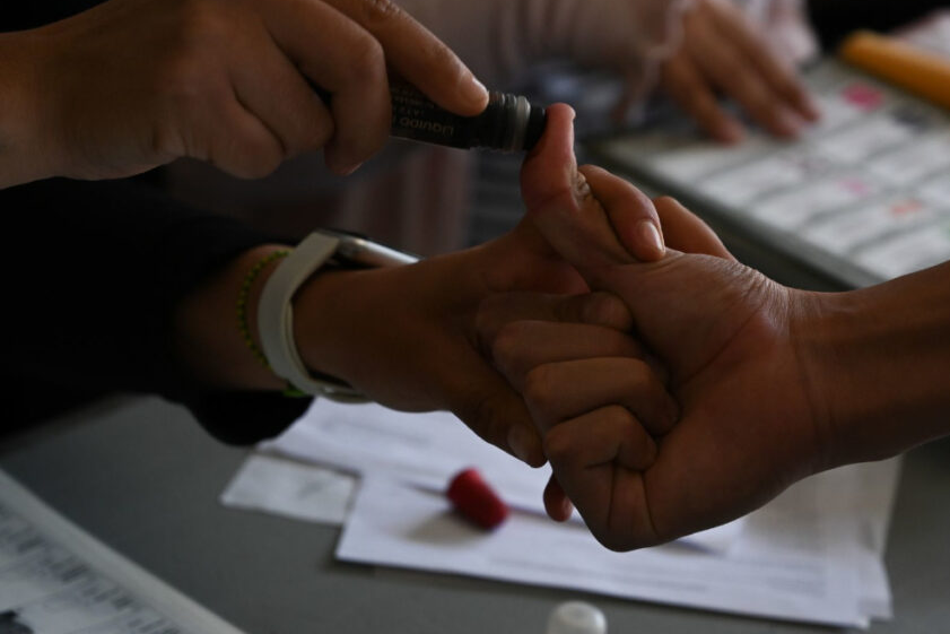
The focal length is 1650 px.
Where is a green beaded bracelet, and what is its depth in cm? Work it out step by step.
Pixel: (245, 304)
Endpoints: (249, 349), (262, 257)
Span in pixels = sqrt((262 - 249)^2 + (349 - 257)^2) = 93 px
Real span ≈ 4.0 cm
Depth = focal length * real span / span in pixels = 1650 * 4.0 / 93 = 71.0 cm
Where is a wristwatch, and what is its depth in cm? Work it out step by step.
Pixel: (292, 283)
Endpoints: (282, 379), (342, 232)
Span in pixels = sqrt((342 - 282)^2 + (379 - 232)^2) = 159 px
Real span ≈ 6.7 cm
Depth = focal length * real span / span in pixels = 1650 * 6.7 / 159 = 69.5 cm
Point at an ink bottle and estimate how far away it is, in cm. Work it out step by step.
Pixel: (468, 130)
Endpoints: (393, 114), (543, 129)
Span in pixels = sqrt((543 - 393)^2 + (129 - 114)^2) = 151 px
Real span ≈ 5.7 cm
Depth = focal length * real span / span in pixels = 1650 * 5.7 / 151 = 62.3 cm
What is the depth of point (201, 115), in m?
0.59
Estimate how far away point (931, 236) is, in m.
0.84
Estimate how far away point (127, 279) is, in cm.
71.5
